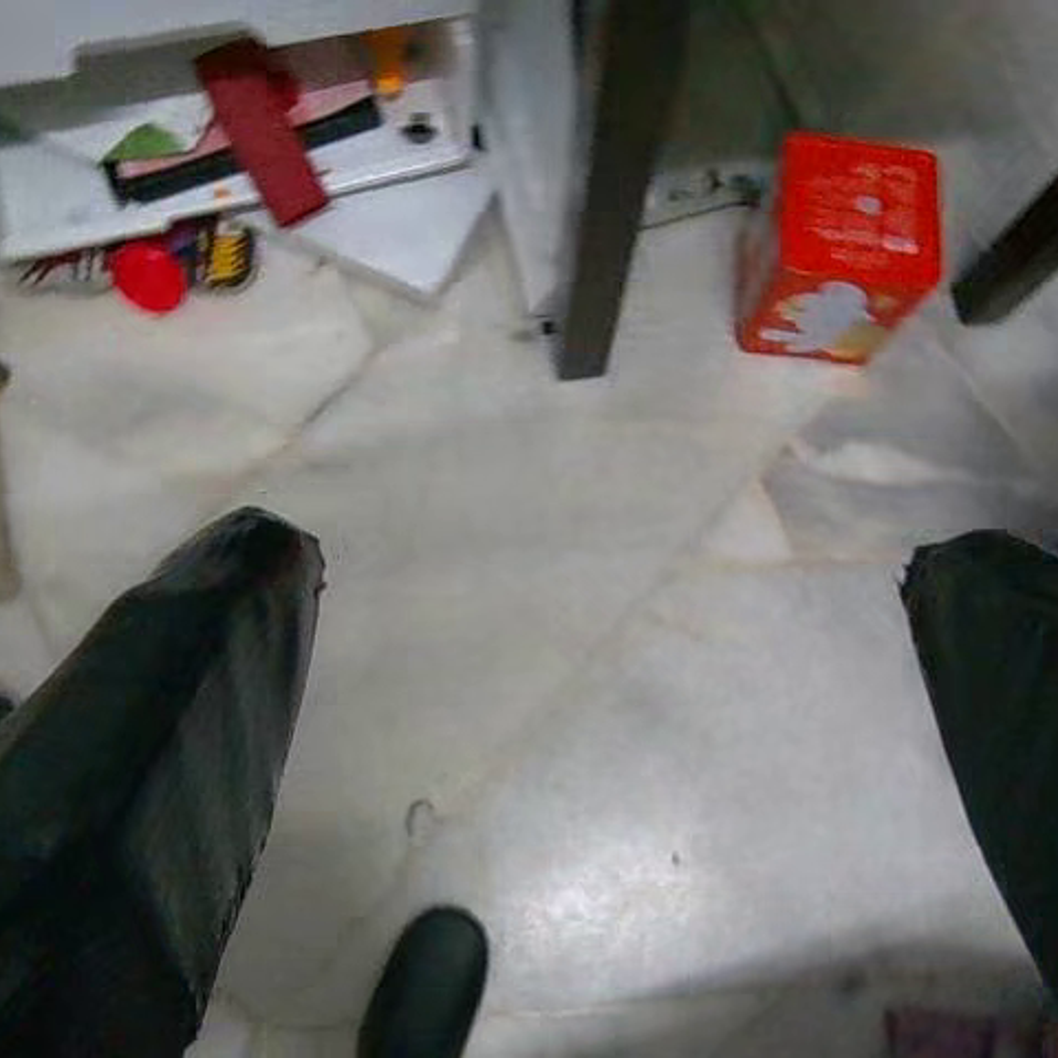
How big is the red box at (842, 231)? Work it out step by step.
True span ≈ 16.6 cm
Edge pixels: (830, 358), (852, 139)
Span in the image = sqrt((852 - 830)^2 + (358 - 139)^2) = 220 px
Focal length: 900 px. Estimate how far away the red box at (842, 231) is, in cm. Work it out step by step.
Distance = focal length * true span / span in the image = 900 * 16.6 / 220 = 67.9 cm
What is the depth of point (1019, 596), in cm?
8.0
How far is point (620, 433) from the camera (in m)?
0.711
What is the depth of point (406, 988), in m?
0.578
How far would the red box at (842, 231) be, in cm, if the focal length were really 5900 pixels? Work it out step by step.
Distance = focal length * true span / span in the image = 5900 * 16.6 / 220 = 445.2 cm
